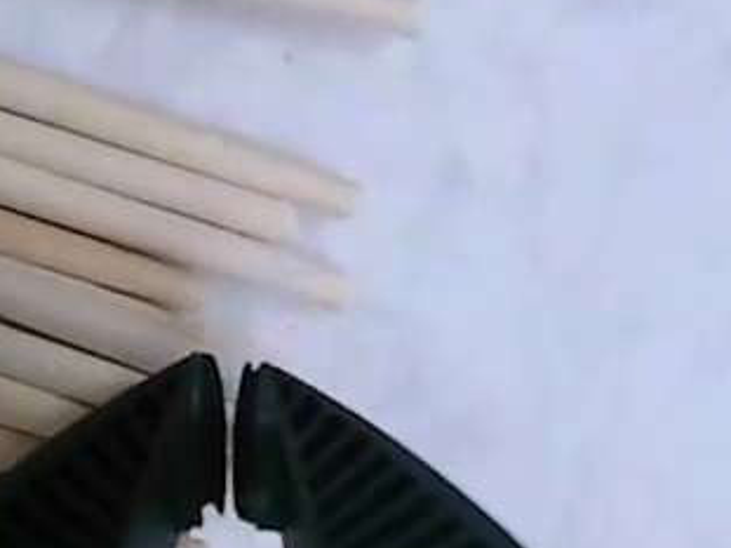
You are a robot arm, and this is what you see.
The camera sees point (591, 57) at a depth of 186 millimeters.
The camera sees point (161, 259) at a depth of 156 millimeters.
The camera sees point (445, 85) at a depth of 177 millimeters.
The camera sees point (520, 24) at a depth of 182 millimeters.
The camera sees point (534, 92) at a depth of 182 millimeters.
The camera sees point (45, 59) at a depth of 156 millimeters.
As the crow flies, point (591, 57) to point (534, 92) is 13 millimeters.
